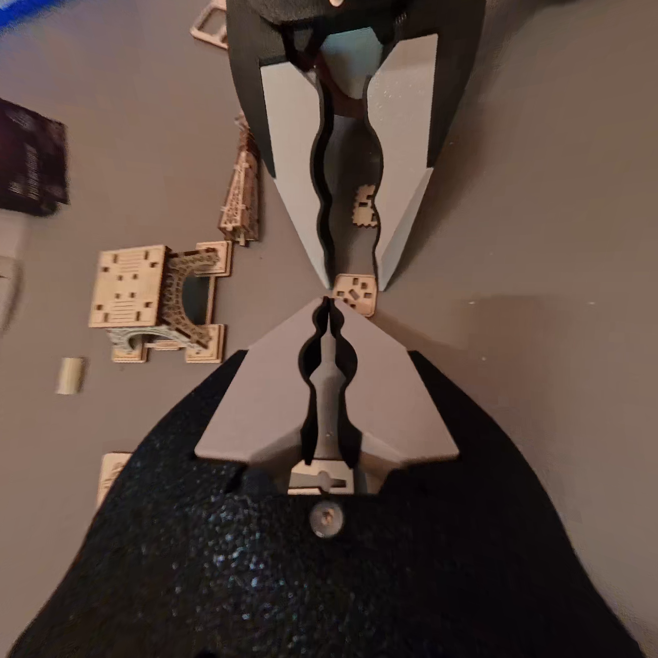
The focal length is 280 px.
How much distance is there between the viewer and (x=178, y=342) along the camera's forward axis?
0.183 metres

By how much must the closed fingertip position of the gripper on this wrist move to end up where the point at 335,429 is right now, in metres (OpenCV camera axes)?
(0.004, 0.071, 0.003)

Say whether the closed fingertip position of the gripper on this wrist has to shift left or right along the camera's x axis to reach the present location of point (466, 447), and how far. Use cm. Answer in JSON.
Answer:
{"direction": "right", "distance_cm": 3.3}

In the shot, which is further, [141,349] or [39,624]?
[141,349]

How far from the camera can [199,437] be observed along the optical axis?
0.068m

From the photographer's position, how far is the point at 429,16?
3.68 inches

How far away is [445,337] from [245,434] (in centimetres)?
12.0

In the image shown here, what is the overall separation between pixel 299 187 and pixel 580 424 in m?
0.175

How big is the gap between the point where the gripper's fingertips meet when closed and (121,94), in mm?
281

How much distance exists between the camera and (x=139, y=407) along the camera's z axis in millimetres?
186

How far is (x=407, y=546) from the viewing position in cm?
4.7

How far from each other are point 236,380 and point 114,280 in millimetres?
132

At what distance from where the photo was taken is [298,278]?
0.177m

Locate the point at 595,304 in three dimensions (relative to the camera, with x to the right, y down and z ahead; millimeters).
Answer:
(134, -12, 138)

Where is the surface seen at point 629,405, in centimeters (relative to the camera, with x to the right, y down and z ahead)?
(13.9, 3.6, 12.8)

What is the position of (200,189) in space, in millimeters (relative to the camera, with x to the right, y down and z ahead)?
(-96, -105, 207)

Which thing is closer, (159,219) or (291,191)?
(291,191)

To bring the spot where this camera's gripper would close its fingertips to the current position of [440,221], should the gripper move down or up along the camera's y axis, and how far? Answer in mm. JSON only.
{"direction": "up", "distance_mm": 49}

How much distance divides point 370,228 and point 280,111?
0.078 metres

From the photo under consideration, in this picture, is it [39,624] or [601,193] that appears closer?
[39,624]

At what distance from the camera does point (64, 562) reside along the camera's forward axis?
0.583 feet

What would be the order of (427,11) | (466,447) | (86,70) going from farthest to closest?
1. (86,70)
2. (427,11)
3. (466,447)

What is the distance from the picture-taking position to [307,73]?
0.122 metres

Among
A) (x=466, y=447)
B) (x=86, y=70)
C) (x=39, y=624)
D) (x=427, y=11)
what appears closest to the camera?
(x=39, y=624)

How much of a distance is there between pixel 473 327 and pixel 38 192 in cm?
34.2

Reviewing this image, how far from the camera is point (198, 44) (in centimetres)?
23.4

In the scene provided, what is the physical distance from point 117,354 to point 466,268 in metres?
0.232
